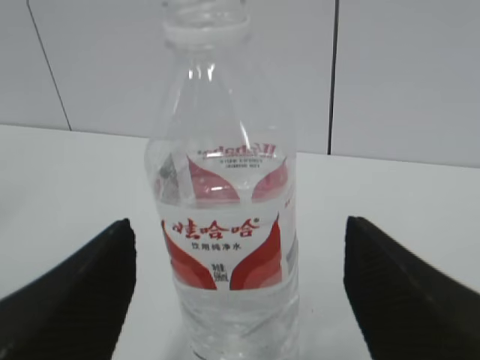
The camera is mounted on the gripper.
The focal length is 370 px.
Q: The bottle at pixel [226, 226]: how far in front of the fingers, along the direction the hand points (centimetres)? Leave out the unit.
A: 2.2
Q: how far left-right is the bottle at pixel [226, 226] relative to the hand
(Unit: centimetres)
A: left 0.4
